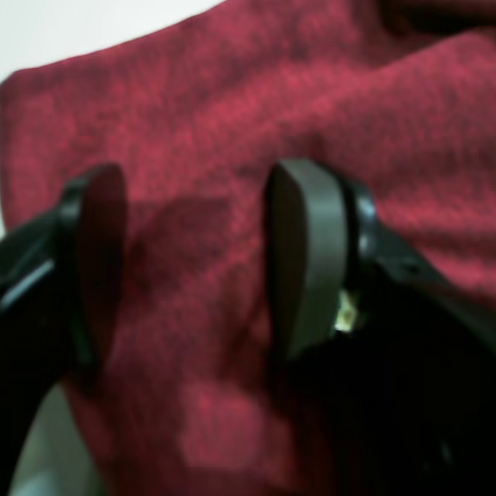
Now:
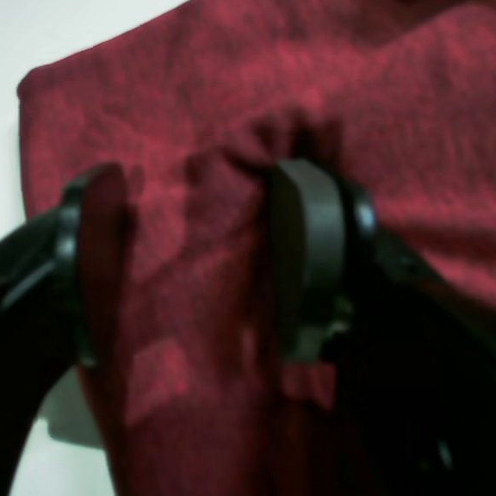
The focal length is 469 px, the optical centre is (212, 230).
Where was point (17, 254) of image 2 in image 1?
on the gripper
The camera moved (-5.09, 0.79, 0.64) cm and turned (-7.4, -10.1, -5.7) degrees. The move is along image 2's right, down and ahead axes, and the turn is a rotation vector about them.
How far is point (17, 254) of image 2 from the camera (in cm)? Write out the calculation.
Match in image 1: it moves with the camera, so can't triangulate
Depth ≈ 8.3 cm
